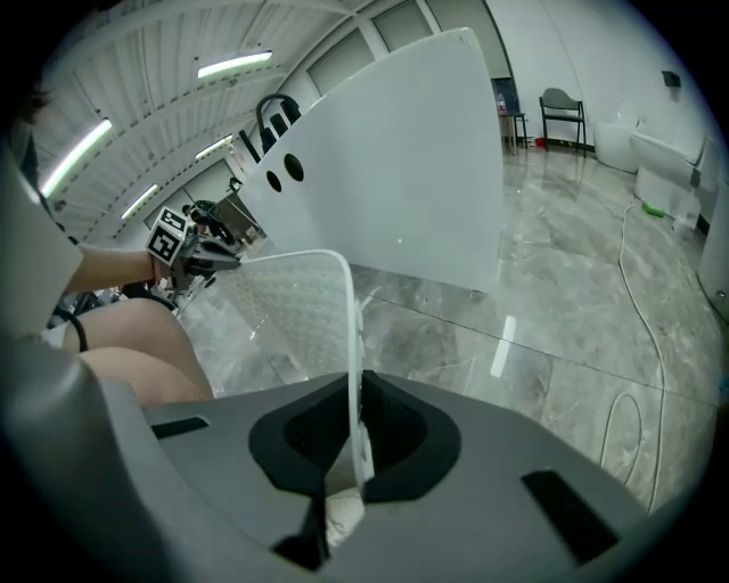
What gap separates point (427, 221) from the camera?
0.39m

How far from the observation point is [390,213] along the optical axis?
0.45 meters

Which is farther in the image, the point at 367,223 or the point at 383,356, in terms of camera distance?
the point at 367,223

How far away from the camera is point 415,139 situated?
0.859ft

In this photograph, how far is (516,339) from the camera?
32.2 cm

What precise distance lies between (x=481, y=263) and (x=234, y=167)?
20.980 feet

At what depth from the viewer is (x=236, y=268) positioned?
326mm

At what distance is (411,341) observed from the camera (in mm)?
442

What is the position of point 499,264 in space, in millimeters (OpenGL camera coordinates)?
(444, 80, -474)

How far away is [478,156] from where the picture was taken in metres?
0.22

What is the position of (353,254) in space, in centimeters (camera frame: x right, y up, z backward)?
(-4.0, 14.7, -72.3)

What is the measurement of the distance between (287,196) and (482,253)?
764mm

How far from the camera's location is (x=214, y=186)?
3.66 meters

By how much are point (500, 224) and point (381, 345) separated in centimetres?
41.3

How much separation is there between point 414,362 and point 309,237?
75.5 centimetres

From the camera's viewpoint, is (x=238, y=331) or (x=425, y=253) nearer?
(x=425, y=253)

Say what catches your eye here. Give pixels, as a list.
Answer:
- mat [294,304]

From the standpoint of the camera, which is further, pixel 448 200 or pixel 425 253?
pixel 425 253
